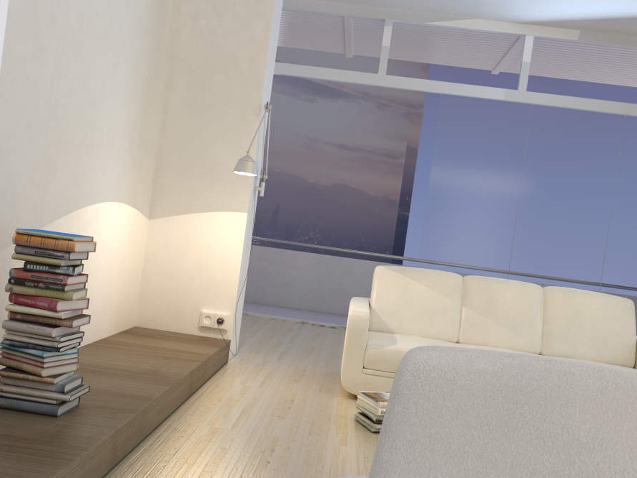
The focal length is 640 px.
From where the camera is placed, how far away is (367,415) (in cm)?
339

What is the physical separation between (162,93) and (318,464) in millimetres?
2934

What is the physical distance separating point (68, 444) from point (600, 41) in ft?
22.4

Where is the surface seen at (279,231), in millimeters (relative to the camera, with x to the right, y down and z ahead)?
(-759, -137, 12343)

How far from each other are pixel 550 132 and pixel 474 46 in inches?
58.7

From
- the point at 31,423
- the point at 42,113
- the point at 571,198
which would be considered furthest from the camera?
the point at 571,198

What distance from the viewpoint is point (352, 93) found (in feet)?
44.9

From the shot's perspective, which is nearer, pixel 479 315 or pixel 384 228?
pixel 479 315

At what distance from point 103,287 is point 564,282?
5.07m

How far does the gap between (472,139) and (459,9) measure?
4.50 ft

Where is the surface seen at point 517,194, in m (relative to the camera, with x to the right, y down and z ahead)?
(2.19, -0.49, 7.04)

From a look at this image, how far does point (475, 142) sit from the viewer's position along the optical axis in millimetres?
7062

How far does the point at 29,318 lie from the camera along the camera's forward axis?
2.45 m

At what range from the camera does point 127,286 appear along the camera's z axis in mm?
4355

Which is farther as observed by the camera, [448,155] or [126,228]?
[448,155]

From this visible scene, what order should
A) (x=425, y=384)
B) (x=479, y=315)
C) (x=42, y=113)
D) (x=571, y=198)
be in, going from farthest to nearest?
(x=571, y=198) → (x=479, y=315) → (x=42, y=113) → (x=425, y=384)

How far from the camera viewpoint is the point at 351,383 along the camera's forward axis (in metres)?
3.96

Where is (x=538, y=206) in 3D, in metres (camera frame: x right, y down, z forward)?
(2.42, -0.35, 7.02)

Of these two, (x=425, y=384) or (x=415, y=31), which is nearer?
(x=425, y=384)

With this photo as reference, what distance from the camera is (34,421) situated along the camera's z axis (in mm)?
2336

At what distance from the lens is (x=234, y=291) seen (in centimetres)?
458

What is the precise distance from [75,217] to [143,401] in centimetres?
117

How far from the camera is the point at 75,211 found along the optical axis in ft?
11.2
